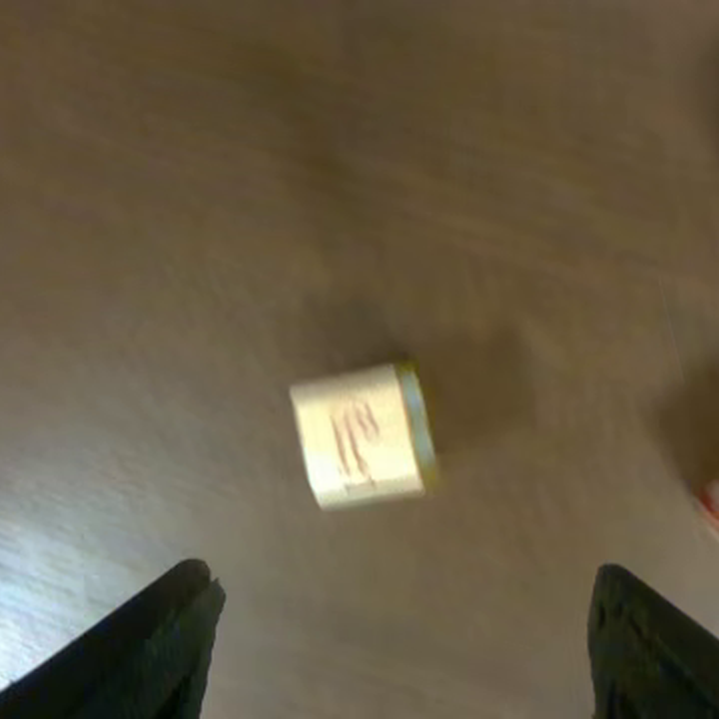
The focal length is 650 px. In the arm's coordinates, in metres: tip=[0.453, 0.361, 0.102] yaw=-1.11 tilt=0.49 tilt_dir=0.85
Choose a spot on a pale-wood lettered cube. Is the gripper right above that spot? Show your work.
Pale-wood lettered cube: at (360, 410)
Spot straight below the gripper: (467, 478)
Offset right in the picture: about -0.026 m
Offset up in the picture: about 0.022 m
Picture right, in the arm's axes = (cos(yaw), sin(yaw)) = (cos(-1.11), sin(-1.11)) = (0.445, -0.896)
Picture up, in the arm's axes = (-sin(yaw), cos(yaw)) = (0.896, 0.445)
Move = offset right * picture right + offset up * picture up = -0.026 * (0.445, -0.896) + 0.022 * (0.896, 0.445) = (0.008, 0.033) m
New position = tip + move = (0.453, 0.361) + (0.008, 0.033) = (0.461, 0.394) m
Distance to move = sqrt(0.008^2 + 0.033^2) = 0.034 m
Lined up (within 0.02 m)? 0.034 >= 0.02, so no
